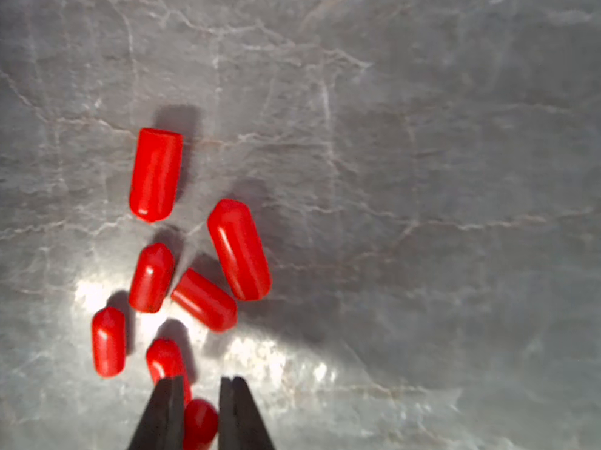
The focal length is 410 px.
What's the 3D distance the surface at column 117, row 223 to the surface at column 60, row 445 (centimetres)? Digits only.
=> 7.6
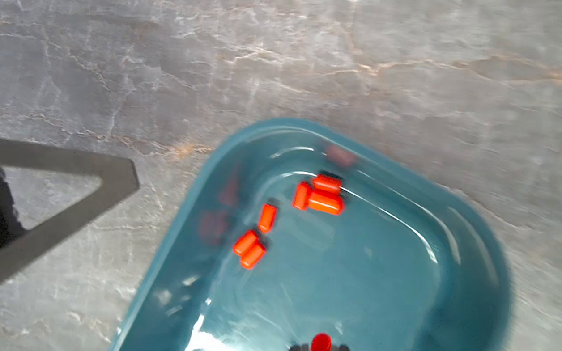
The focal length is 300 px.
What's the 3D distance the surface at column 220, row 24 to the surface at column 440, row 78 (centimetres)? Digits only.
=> 16.7
